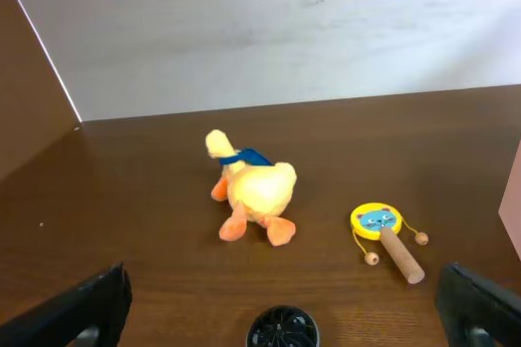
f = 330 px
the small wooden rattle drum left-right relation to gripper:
right
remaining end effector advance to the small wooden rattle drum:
8 inches
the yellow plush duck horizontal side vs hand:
left
